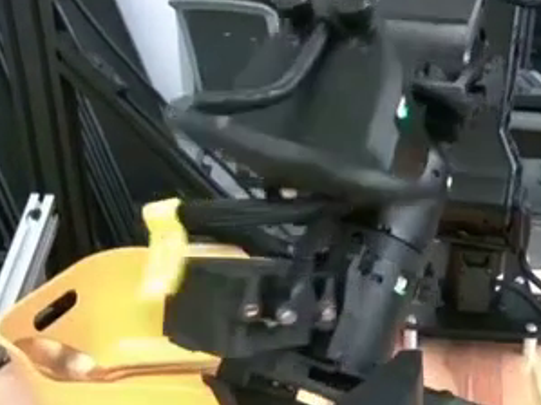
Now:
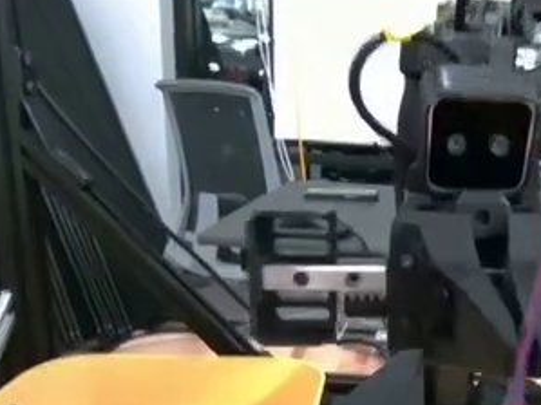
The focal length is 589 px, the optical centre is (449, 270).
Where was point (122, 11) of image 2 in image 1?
out of view
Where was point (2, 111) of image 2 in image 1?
[36, 13]
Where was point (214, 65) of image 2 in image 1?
out of view
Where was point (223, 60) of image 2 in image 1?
out of view
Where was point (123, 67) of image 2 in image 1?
out of view
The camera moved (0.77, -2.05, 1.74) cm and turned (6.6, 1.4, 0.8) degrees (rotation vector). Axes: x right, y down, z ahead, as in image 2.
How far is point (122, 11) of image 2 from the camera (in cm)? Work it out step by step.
In image 1: out of view, so can't triangulate
Depth ≈ 283.9 cm
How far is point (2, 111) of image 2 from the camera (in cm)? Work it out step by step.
In image 1: (36, 13)
Lens distortion: too large to triangulate
Depth ≈ 43.0 cm
